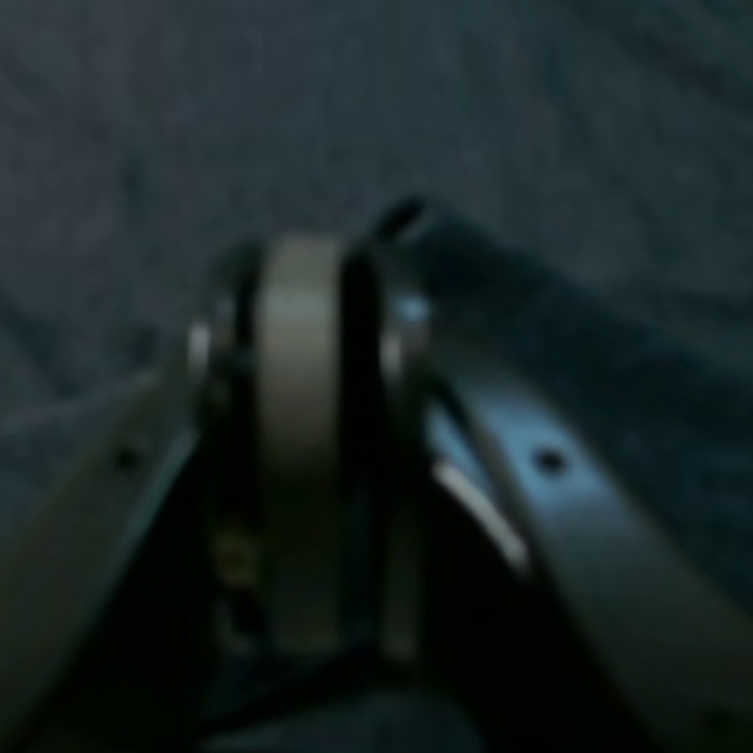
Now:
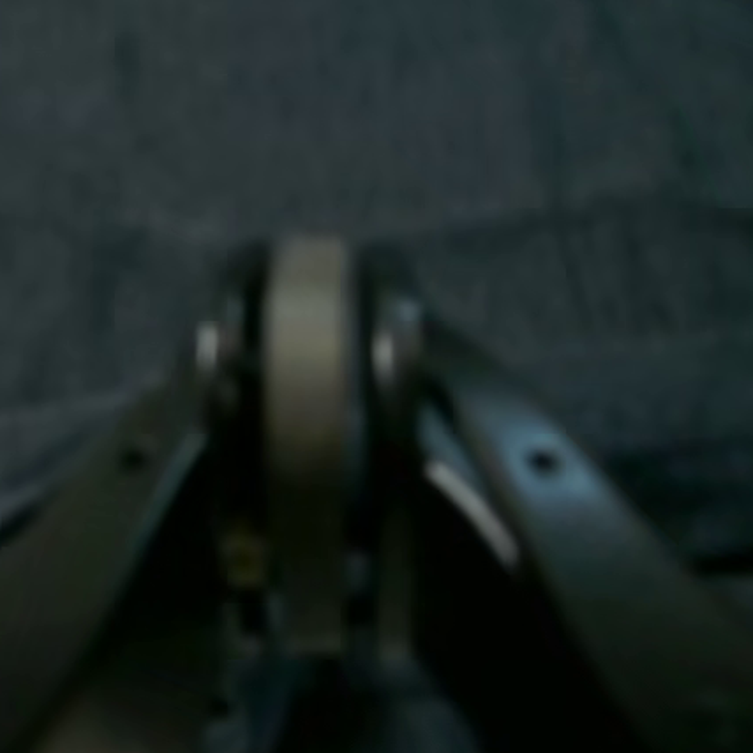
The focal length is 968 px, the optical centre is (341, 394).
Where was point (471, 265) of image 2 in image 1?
hidden
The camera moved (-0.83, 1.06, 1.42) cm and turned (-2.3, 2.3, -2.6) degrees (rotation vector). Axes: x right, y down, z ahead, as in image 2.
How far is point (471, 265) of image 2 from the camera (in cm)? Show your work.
In image 1: hidden, so can't triangulate
Depth by eye ≈ 17.8 cm
